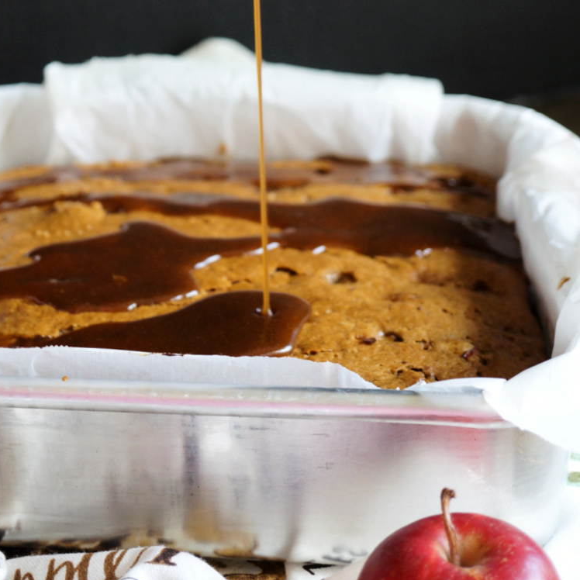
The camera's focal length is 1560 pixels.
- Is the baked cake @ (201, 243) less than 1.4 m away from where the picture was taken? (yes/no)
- Yes.
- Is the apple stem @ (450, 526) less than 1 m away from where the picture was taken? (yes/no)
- Yes.
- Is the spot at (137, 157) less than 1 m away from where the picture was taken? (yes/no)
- Yes.
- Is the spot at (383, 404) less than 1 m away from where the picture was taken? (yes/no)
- Yes.
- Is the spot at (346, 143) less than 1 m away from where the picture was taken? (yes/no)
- Yes.
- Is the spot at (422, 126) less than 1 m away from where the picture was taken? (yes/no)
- Yes.
